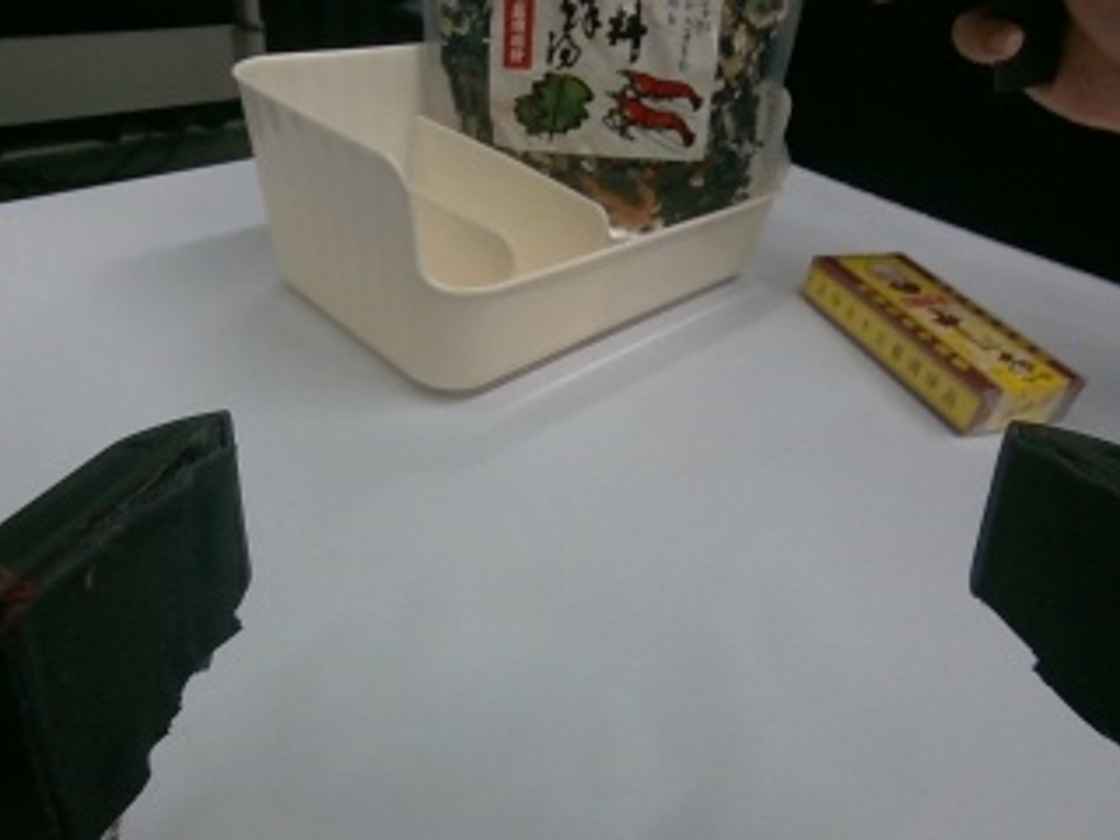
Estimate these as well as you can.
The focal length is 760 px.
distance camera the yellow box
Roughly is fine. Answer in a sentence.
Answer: The photo places the yellow box at a depth of 314 mm.
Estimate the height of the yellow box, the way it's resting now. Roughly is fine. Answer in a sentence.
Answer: In this pose, the height of the yellow box is 23 mm.
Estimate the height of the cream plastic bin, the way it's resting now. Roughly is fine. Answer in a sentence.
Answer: In this pose, the height of the cream plastic bin is 90 mm.
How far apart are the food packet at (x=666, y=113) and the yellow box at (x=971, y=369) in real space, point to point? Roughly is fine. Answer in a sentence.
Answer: Measured point to point, the food packet at (x=666, y=113) and the yellow box at (x=971, y=369) are 169 mm apart.
